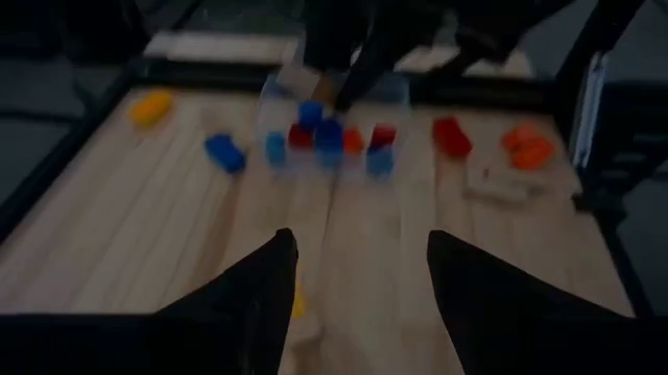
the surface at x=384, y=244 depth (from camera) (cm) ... 39.9
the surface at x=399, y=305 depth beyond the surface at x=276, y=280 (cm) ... 27.6
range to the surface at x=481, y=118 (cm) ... 53.7
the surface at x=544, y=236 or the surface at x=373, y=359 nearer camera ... surface at x=373, y=359
